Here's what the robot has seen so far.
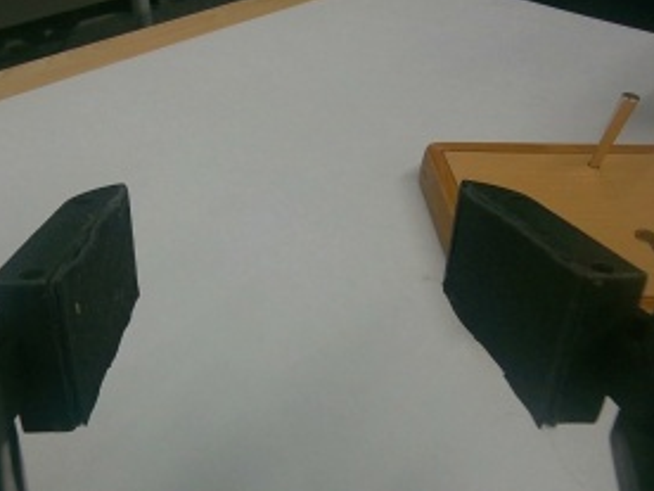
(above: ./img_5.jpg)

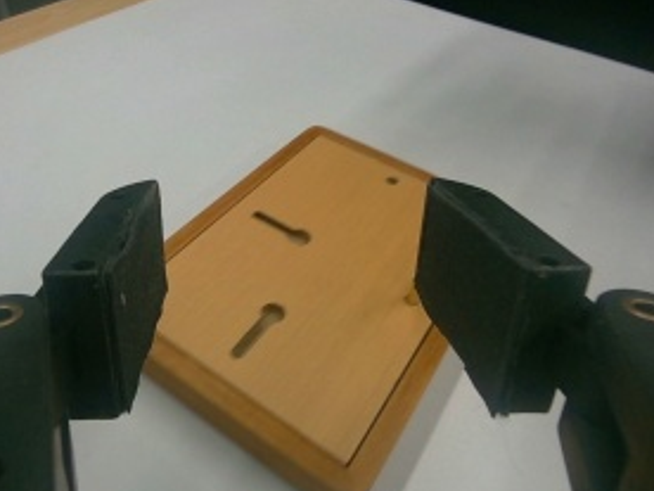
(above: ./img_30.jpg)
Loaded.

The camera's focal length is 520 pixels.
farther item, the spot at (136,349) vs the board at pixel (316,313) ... the board at pixel (316,313)
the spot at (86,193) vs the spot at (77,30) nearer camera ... the spot at (86,193)
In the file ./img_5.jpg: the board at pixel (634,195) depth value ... 287 millimeters
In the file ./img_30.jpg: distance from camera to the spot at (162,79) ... 355 millimeters
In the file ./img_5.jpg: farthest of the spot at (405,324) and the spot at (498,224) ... the spot at (405,324)
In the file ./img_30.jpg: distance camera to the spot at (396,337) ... 213 millimeters
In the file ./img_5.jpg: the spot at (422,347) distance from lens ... 227 millimeters
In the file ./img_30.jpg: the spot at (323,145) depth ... 297 millimeters
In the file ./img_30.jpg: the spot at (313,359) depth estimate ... 198 millimeters
